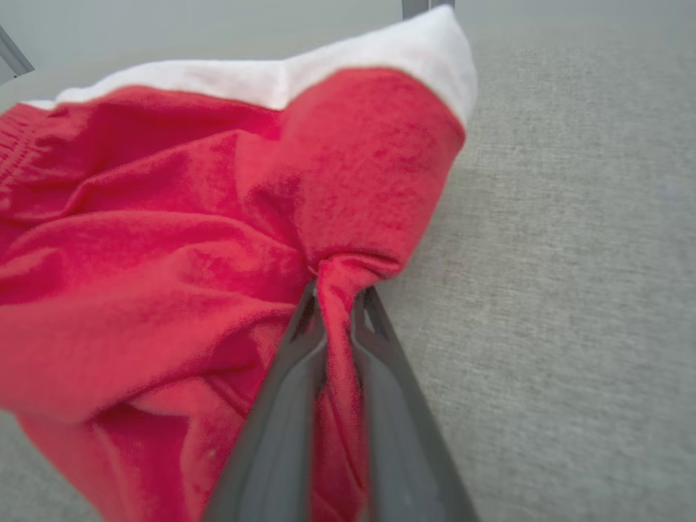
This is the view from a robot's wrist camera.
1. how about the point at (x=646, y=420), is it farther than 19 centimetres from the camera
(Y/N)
N
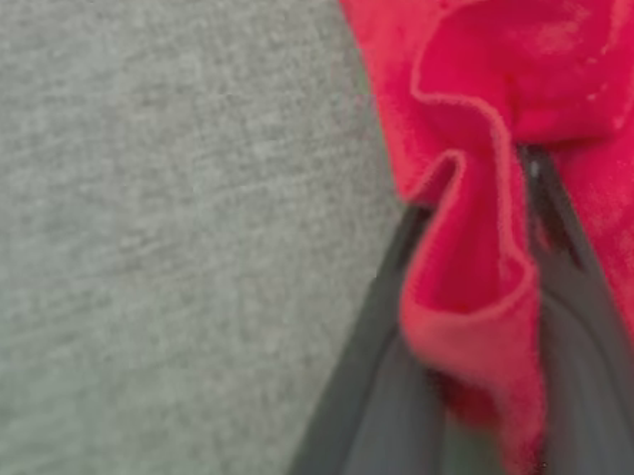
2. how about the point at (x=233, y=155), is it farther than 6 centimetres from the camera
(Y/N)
Y
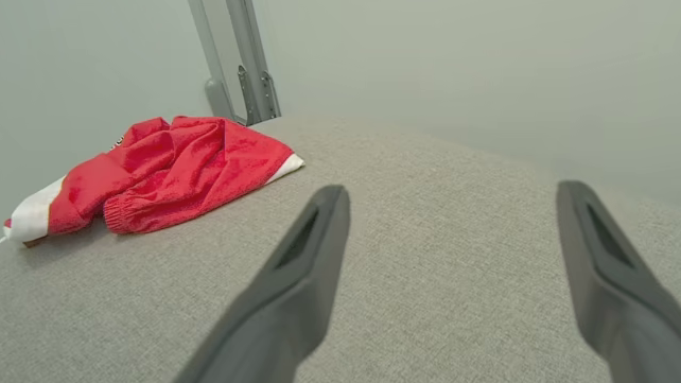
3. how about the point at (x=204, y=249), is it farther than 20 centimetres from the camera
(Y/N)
Y
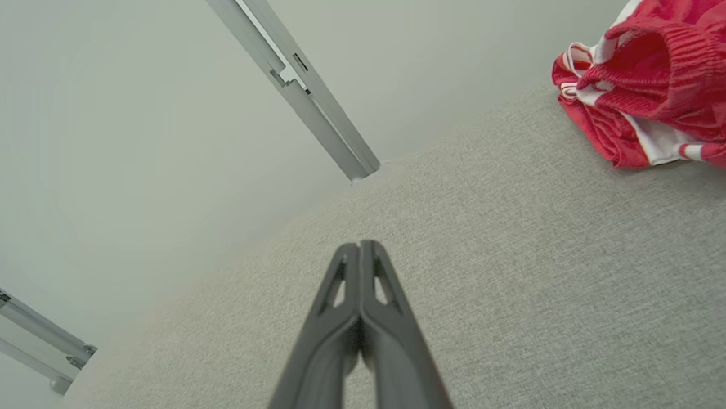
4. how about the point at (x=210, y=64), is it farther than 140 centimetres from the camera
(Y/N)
N
